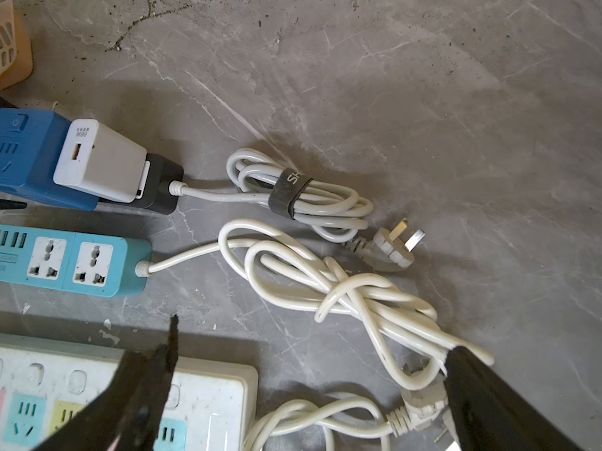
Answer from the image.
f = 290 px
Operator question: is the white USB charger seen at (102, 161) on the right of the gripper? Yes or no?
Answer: No.
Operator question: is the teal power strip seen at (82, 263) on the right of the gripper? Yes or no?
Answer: No.
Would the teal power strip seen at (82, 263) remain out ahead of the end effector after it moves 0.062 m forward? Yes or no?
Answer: Yes.
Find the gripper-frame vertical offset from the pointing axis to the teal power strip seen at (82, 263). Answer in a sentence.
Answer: The up/down move of the end effector in its own frame that lines it up with the teal power strip seen at (82, 263) is 7 cm down.
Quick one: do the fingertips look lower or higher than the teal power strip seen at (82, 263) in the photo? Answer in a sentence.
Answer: In the photo, the fingertips appear lower than the teal power strip seen at (82, 263).
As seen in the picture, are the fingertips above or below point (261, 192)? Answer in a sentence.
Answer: In the picture, the fingertips are below point (261, 192).
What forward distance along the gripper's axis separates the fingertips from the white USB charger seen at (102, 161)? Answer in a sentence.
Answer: Only counting the approach direction, the white USB charger seen at (102, 161) is forward of the fingertip plane by 15 cm.
